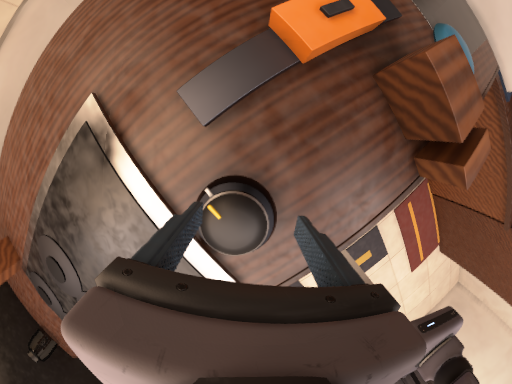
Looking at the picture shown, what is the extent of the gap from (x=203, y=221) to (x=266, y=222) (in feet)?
0.296

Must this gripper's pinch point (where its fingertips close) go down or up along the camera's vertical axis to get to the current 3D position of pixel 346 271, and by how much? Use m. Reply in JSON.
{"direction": "down", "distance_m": 0.020}

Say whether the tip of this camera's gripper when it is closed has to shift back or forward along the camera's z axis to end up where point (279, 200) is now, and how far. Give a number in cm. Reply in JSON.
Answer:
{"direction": "forward", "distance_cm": 11.3}

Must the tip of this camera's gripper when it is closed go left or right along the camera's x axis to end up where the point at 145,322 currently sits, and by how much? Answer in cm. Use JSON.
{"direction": "left", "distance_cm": 2.6}

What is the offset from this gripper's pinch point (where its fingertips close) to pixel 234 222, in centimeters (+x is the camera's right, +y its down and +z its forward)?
(-2.3, 1.3, 5.9)

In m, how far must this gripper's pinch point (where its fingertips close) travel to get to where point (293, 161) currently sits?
0.142

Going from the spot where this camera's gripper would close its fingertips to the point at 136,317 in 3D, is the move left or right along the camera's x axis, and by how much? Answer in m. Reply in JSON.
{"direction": "left", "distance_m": 0.030}

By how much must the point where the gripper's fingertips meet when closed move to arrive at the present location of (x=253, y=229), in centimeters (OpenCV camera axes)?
(0.3, 2.3, 6.2)

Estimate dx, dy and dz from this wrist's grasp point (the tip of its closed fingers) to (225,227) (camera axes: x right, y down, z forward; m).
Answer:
(-0.036, 0.020, 0.060)

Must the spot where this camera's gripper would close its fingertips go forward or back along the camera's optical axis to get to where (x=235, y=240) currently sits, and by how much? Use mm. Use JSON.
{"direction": "forward", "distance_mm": 65}

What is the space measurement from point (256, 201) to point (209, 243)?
0.095 m

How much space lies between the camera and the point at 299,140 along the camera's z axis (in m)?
0.296

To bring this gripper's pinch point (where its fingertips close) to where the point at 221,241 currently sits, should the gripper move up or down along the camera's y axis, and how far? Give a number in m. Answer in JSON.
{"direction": "down", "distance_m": 0.042}

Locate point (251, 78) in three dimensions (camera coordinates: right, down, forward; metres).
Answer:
(-0.007, -0.168, 0.256)

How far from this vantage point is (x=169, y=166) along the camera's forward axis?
0.300 m

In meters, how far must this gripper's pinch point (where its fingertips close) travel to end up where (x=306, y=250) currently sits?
0.071

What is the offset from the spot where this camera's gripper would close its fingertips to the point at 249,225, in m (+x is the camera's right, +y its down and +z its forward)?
(-0.002, 0.017, 0.060)

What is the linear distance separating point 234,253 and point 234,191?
0.094 m

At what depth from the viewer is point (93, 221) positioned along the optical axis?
29.7 cm

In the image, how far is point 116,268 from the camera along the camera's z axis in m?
0.061
